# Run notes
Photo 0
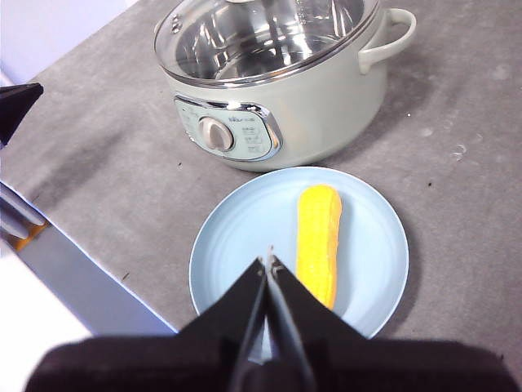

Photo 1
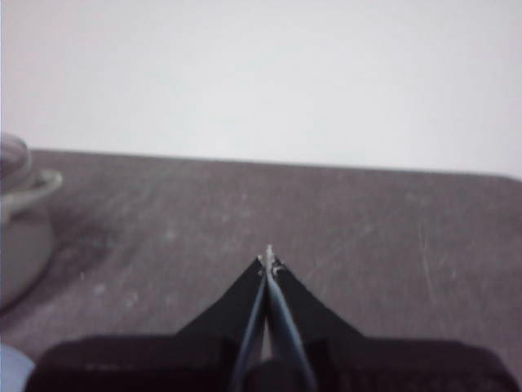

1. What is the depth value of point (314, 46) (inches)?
26.2 in.
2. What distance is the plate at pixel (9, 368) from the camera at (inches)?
Estimated at 10.9 in.
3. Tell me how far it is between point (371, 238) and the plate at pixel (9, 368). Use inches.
About 16.0 in apart.
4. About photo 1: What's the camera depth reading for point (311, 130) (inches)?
Looks like 28.6 in.
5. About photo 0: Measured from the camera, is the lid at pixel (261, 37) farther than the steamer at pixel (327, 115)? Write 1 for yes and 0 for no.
1
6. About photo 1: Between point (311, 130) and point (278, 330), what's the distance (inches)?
Straight line: 25.7 in.
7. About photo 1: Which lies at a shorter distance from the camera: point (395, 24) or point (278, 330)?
The nearer one is point (278, 330).
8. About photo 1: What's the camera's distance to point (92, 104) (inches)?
Looks like 29.7 in.
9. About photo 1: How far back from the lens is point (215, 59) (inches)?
I'd estimate 27.2 in.
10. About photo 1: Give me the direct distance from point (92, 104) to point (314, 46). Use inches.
My estimate is 18.0 in.
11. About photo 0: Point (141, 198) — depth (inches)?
Point (141, 198) sits about 17.9 in away.
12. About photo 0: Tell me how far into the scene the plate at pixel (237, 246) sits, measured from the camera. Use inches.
Close to 14.7 in.
